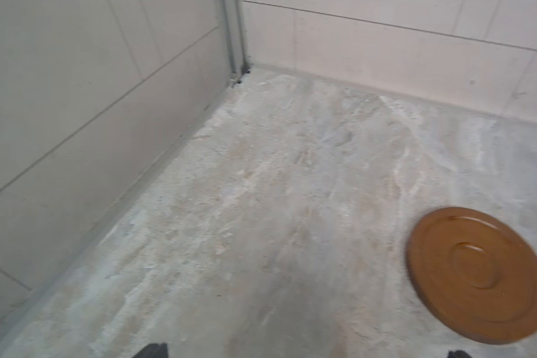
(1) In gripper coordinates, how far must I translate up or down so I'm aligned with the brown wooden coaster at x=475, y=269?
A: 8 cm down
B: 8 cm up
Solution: A
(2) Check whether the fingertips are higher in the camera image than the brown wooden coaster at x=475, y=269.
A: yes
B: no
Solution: B
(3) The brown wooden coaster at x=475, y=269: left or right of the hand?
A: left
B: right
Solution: B
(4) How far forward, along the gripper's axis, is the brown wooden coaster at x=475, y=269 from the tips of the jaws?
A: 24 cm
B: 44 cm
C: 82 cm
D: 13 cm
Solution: D
